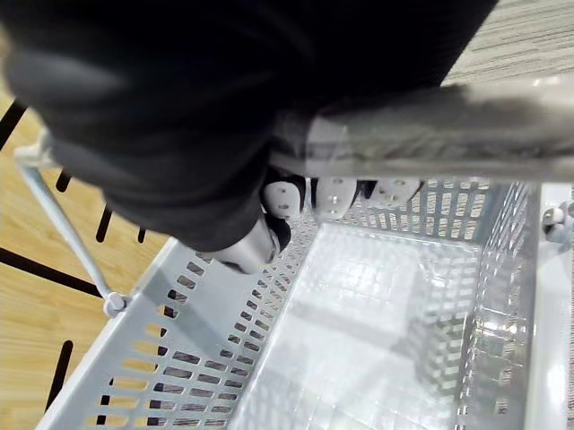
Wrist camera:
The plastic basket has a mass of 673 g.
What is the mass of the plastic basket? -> The plastic basket has a mass of 673 g.
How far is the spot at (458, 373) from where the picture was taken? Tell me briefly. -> The estimated depth of the spot at (458, 373) from the camera is 25.4 cm.
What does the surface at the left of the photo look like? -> It is a light wood-coloured surface with black stripes or marks on it.
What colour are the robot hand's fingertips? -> Mostly white
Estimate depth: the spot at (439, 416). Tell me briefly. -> The range from the camera to the spot at (439, 416) is 24.8 cm.
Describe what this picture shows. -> A black and white robot hand, with a blurry grey bar in front of it, is over a pale plastic basket with slotted sides.
